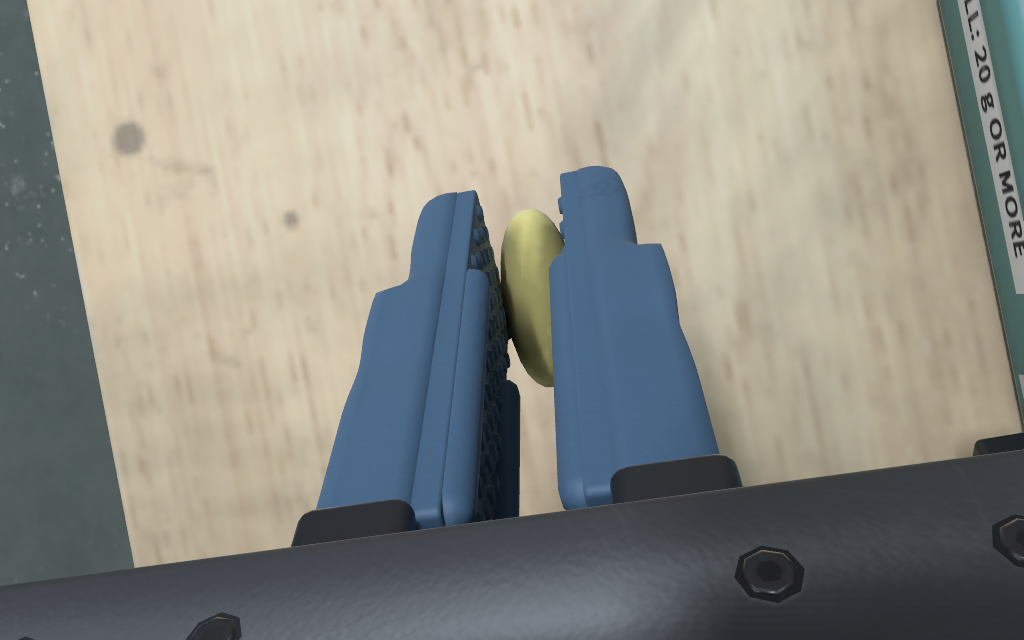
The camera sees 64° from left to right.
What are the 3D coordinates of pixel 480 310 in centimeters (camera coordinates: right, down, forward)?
(-0.4, -0.1, 11.6)

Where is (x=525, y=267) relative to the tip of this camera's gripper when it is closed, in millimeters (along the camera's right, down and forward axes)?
(-1, 4, -9)

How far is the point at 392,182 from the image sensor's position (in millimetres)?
287

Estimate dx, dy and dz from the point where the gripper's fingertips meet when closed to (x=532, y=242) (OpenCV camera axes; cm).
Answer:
(0.0, 0.0, -0.8)

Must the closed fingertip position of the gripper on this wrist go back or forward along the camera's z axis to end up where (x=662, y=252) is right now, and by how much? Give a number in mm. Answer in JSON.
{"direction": "back", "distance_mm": 38}

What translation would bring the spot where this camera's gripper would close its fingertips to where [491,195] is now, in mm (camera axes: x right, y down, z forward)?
(-11, -29, 130)

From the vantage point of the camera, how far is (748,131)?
0.271m

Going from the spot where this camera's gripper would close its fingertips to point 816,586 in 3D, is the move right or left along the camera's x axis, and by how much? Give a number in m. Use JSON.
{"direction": "right", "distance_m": 0.018}

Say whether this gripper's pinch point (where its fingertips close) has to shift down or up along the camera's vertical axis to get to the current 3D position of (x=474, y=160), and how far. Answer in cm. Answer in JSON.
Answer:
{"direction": "up", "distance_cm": 4.1}

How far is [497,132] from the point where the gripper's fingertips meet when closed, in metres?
0.139

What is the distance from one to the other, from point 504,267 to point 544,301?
1.0 centimetres

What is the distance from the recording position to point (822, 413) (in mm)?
269

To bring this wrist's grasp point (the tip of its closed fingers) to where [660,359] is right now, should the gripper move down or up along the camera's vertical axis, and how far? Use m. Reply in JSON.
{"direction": "down", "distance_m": 0.018}

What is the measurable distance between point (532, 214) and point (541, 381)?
0.099 feet

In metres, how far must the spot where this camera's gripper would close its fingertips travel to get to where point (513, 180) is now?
0.133

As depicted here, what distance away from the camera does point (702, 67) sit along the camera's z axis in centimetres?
27.2

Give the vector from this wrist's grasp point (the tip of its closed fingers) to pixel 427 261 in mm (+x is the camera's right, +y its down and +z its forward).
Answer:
(-17, 5, -25)

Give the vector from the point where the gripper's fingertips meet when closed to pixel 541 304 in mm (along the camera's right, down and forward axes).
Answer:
(1, 11, -10)

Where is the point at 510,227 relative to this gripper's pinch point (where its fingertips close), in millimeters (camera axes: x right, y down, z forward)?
(-4, -3, -4)
